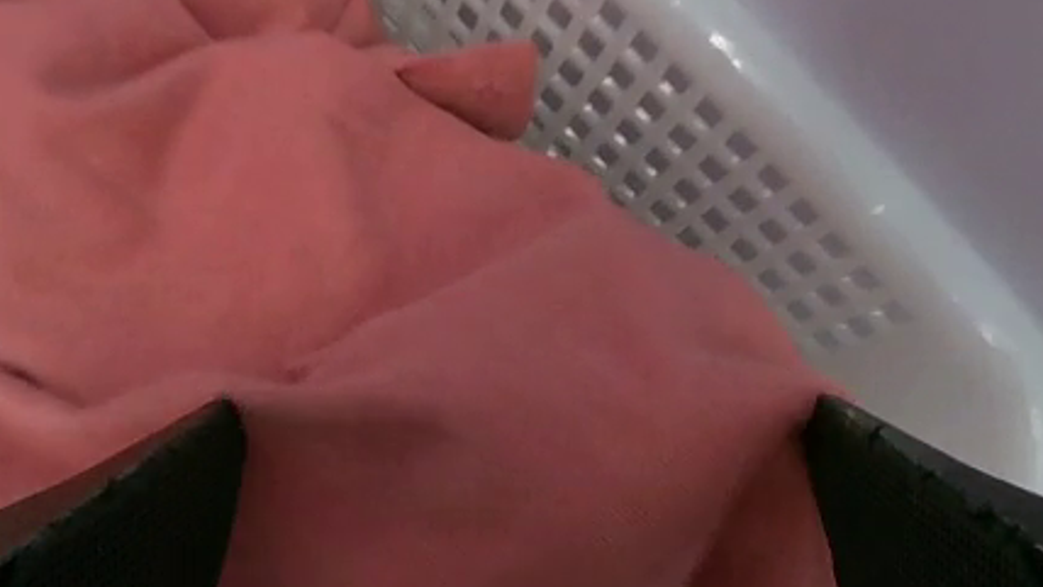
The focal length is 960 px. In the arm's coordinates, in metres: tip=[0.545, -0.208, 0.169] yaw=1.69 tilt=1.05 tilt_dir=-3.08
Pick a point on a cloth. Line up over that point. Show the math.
Cloth: pixel (527, 522)
Going straight down, the gripper lands at: (524, 403)
Error right in the picture ≈ 0.000 m
Error up in the picture ≈ -0.017 m
Picture right, in the arm's axes = (cos(yaw), sin(yaw)) = (cos(1.69), sin(1.69)) = (-0.119, 0.993)
Picture up, in the arm's axes = (-sin(yaw), cos(yaw)) = (-0.993, -0.119)
Move = error right × picture right + error up × picture up = 0.000 × (-0.119, 0.993) + (-0.017) × (-0.993, -0.119) = (0.017, 0.002) m
Target = tip + move = (0.545, -0.208) + (0.017, 0.002) = (0.562, -0.206) m
Length of the move = √(0.017² + 0.002²) = 0.017 m
Lined up to begin with (within 0.02 m)? 0.017 < 0.02, so yes
